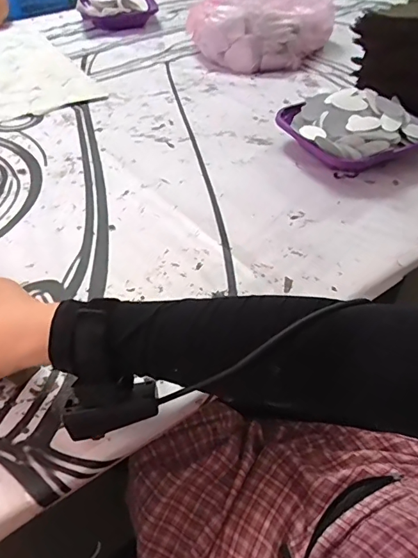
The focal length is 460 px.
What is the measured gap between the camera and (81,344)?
30.6 cm

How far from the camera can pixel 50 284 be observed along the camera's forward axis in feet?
1.613

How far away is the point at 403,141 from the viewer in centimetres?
65.4

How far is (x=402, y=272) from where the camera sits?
0.519 meters

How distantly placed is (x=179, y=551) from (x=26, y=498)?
185mm

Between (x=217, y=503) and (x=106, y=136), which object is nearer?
(x=217, y=503)

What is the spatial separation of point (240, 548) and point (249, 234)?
0.335 metres

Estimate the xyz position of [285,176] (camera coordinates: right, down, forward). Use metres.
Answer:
(0.109, -0.144, 0.667)

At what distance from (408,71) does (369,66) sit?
66mm

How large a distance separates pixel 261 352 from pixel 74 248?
307 mm

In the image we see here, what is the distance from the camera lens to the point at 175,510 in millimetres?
444

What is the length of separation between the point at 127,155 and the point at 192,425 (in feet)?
1.315

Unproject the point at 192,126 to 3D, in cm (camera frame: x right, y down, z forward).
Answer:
(-2.7, -24.6, 76.8)

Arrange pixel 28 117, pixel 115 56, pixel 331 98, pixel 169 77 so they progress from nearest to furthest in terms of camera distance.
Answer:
1. pixel 331 98
2. pixel 28 117
3. pixel 169 77
4. pixel 115 56

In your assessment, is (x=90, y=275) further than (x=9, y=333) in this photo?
Yes

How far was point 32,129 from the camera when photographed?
2.454ft

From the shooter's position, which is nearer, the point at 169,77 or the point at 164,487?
the point at 164,487

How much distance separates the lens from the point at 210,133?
74.4 cm

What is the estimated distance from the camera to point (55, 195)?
615 millimetres

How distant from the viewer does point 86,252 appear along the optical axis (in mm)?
531

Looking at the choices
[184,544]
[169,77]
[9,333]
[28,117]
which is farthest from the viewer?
[169,77]

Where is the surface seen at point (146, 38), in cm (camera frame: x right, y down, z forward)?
(-13.8, -52.3, 104.8)

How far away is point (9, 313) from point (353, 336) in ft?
0.806
